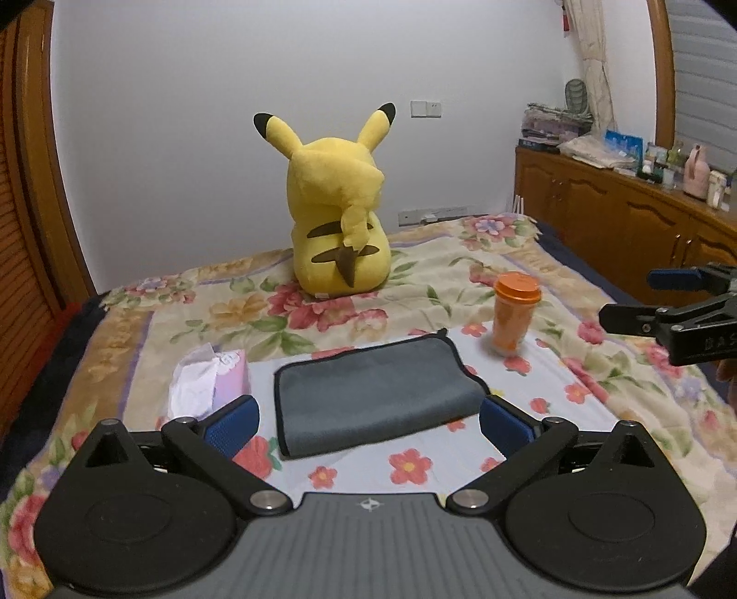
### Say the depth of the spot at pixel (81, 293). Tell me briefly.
Maybe 1.33 meters.

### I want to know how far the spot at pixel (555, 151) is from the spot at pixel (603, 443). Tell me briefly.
Roughly 1.92 meters.

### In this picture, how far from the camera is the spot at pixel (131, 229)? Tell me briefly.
Somewhere near 1.43 meters.

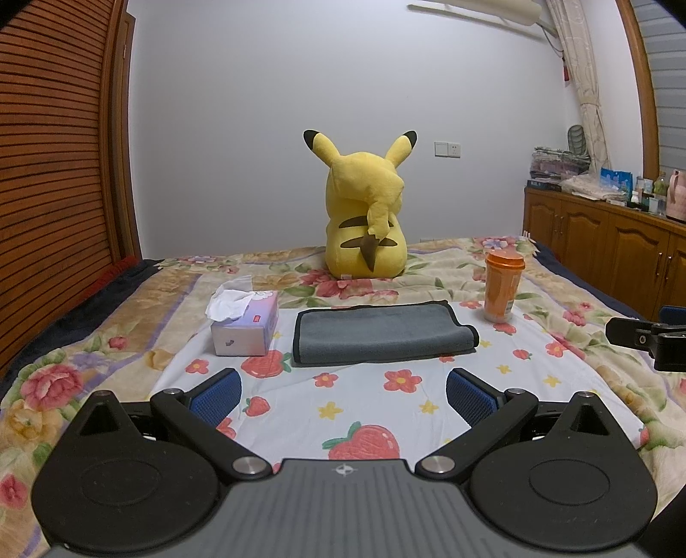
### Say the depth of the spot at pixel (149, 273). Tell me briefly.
Maybe 0.85 meters.

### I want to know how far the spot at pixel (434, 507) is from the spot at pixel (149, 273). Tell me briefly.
Roughly 1.03 meters.

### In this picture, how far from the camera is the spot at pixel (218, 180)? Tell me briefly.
Somewhere near 1.68 meters.

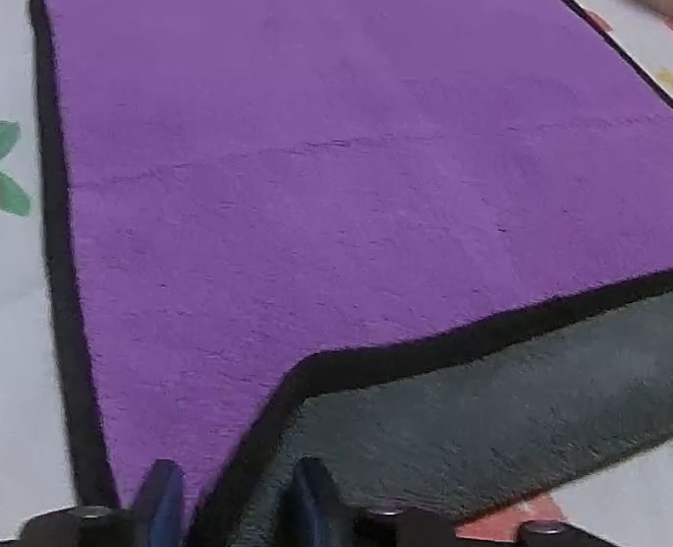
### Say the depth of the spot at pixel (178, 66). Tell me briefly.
Maybe 0.29 meters.

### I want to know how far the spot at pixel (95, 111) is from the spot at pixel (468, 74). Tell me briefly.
Roughly 0.16 meters.

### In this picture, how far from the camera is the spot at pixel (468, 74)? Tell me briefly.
Somewhere near 0.32 meters.

